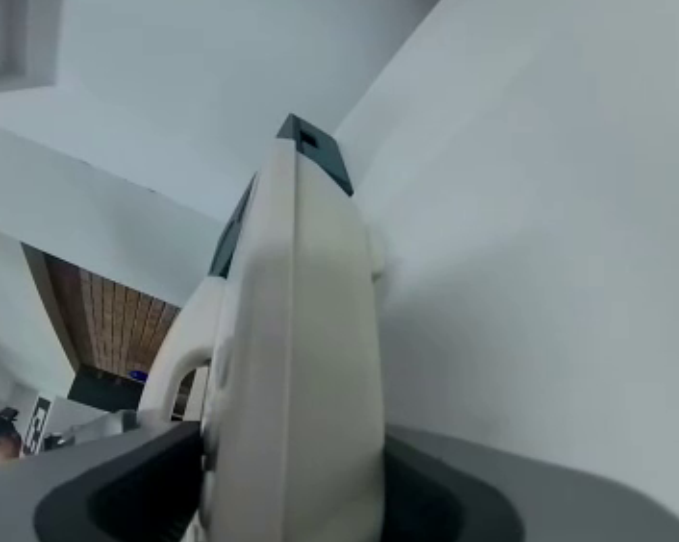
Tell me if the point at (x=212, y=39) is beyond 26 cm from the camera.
Yes
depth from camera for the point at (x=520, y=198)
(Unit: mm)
131 mm
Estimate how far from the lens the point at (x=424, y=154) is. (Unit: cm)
20.4 cm
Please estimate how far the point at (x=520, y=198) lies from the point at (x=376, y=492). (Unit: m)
0.135 m
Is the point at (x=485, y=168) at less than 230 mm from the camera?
Yes
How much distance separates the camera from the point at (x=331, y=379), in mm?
89 mm
